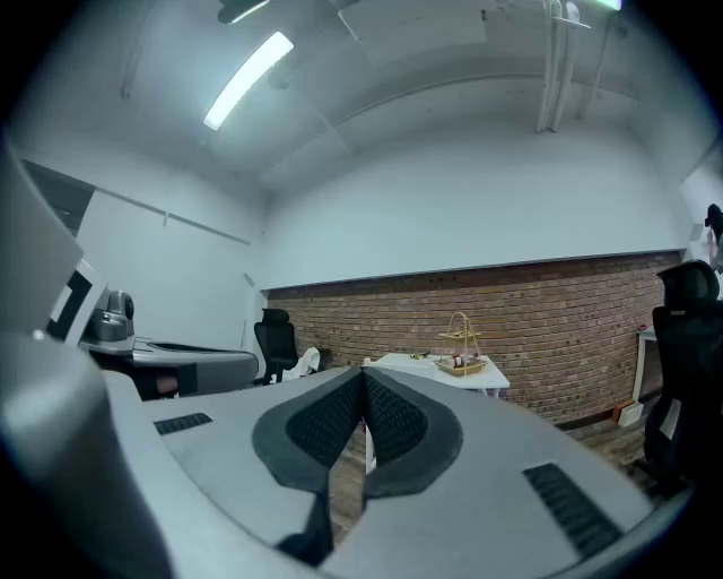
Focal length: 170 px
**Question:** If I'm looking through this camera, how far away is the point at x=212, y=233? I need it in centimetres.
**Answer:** 182.7 cm.

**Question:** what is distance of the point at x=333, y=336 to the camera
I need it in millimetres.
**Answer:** 1726 mm.

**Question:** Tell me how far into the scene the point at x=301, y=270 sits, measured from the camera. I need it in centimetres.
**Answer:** 192.3 cm.

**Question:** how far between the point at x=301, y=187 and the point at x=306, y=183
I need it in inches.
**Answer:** 4.4 in.

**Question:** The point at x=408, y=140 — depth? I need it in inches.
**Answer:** 57.8 in.

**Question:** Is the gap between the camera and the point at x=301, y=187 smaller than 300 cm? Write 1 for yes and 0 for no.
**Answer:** 1

